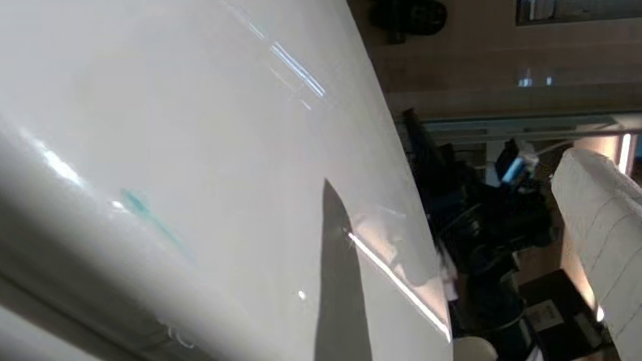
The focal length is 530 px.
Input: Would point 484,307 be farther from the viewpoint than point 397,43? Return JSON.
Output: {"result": false}
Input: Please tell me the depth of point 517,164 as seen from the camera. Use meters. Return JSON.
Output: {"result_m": 0.52}
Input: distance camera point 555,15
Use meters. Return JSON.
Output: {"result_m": 1.47}
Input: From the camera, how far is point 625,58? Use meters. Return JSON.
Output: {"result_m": 1.47}
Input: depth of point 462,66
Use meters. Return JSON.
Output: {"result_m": 1.55}
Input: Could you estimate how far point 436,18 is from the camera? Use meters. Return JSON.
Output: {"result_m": 1.52}
